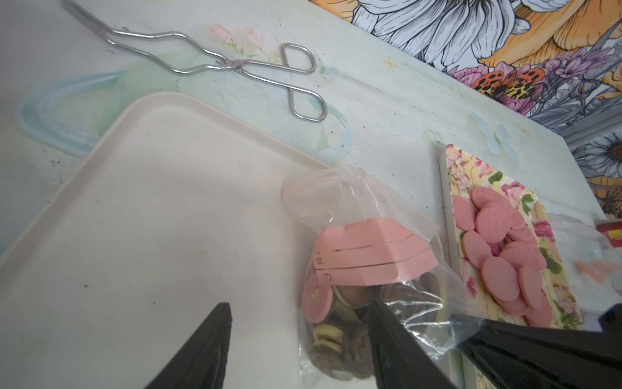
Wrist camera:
between the point at (369, 138) and the yellow floral tile at (479, 164) which is further from camera yellow floral tile at (479, 164)
Depth-wise, which is further back, the point at (164, 333) or the point at (403, 72)? point at (403, 72)
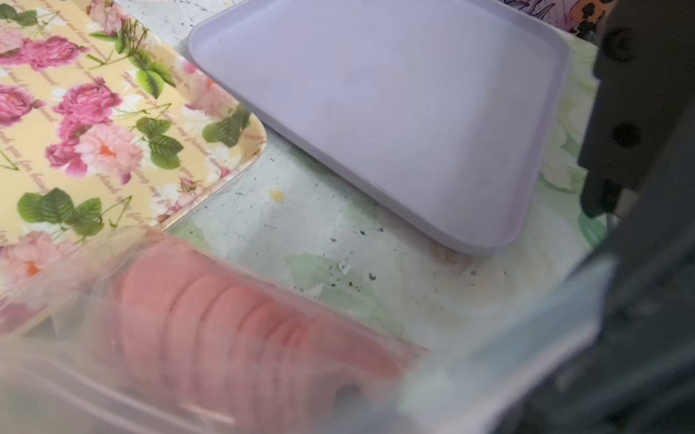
between the point at (300, 44) and the point at (366, 390) which is further from camera point at (300, 44)
Depth-wise, which is further back, the point at (43, 113) or the point at (60, 43)? point at (60, 43)
